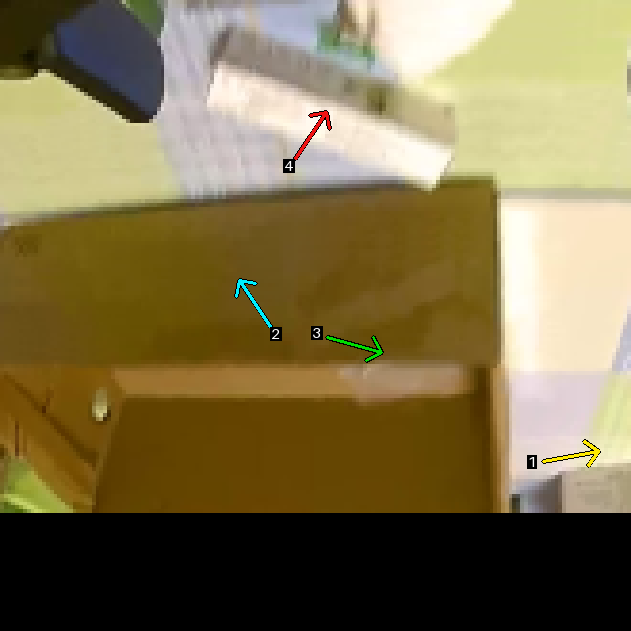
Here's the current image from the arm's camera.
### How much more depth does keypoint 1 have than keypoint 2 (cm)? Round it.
20

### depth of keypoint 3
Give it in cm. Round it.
33

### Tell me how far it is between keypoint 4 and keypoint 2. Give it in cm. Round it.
10

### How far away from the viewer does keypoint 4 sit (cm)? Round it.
35

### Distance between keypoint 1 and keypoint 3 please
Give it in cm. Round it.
36

